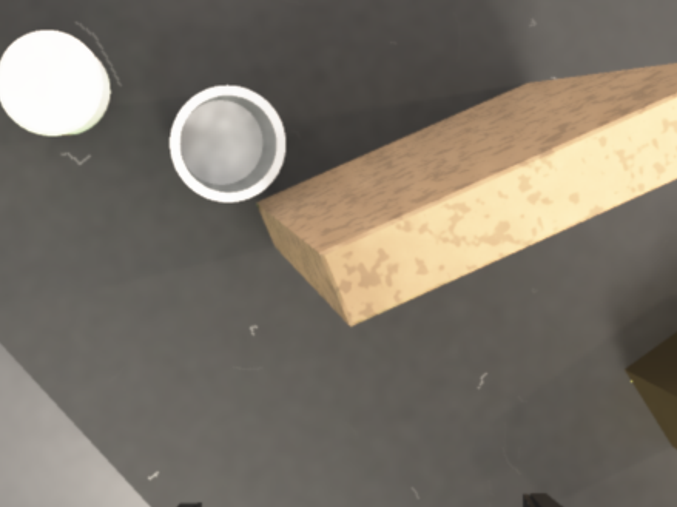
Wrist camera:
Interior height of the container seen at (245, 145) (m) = 0.038
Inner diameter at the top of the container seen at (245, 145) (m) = 0.030
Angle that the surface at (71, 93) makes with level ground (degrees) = 0
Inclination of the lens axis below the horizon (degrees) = 77
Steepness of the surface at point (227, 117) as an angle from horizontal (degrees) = 0
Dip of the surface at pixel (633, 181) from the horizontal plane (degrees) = 0
